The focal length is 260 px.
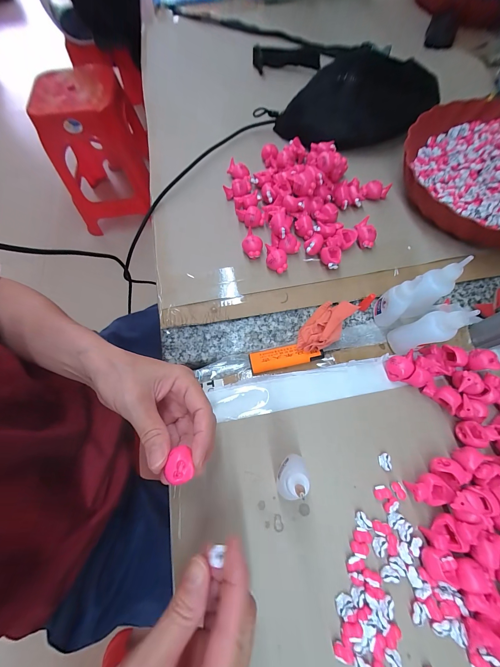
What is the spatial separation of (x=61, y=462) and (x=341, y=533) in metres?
0.279

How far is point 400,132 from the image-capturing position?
39.6 cm

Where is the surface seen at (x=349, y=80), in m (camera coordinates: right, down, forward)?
(0.137, -0.348, 0.359)

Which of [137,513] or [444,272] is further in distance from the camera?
[137,513]

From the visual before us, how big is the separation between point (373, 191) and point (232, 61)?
451 millimetres

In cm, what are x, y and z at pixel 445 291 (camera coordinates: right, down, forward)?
(19.9, -4.3, 26.6)

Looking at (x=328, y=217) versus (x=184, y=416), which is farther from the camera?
(x=328, y=217)

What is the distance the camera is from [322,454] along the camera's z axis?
0.845 ft

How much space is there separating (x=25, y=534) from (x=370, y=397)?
1.097 feet

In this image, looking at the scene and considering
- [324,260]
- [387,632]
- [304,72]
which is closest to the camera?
[387,632]

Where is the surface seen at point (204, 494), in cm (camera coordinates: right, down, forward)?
(-4.4, 15.3, 24.7)

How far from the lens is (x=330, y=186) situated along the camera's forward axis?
35.2 cm

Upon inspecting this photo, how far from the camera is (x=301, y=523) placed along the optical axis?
236 mm

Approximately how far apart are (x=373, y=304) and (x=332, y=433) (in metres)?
0.160

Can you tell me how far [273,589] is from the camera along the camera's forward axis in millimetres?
218

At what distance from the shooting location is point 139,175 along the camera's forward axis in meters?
1.029

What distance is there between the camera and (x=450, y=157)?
1.256ft

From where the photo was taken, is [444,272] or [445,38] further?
[445,38]

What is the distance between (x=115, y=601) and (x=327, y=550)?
9.74 inches

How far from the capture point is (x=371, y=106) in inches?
14.31

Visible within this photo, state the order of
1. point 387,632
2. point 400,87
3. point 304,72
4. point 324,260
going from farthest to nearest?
point 304,72, point 400,87, point 324,260, point 387,632

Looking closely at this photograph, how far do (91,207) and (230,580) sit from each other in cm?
137.7

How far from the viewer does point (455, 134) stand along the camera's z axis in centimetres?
39.0
